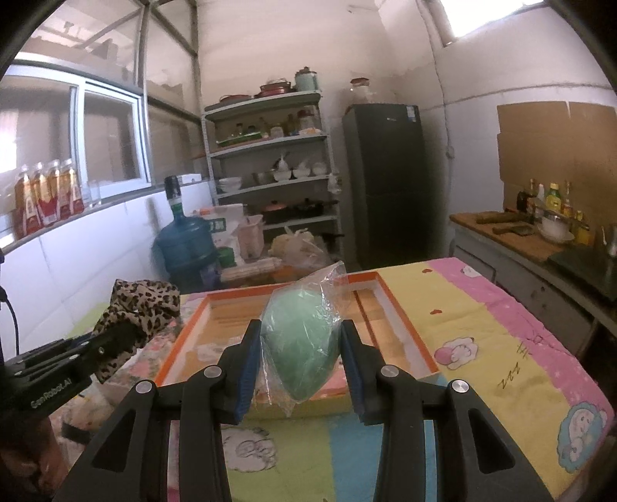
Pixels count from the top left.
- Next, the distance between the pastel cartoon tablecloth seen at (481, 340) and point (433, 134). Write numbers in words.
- two hundred two centimetres
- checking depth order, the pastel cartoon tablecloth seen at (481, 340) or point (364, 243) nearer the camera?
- the pastel cartoon tablecloth seen at (481, 340)
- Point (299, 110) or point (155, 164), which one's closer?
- point (155, 164)
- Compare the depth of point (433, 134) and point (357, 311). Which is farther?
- point (433, 134)
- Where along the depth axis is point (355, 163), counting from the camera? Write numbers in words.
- one hundred eighty-two centimetres
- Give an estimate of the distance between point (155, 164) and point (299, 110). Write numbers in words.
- one hundred thirty-nine centimetres
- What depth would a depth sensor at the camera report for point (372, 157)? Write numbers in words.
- one hundred sixty centimetres
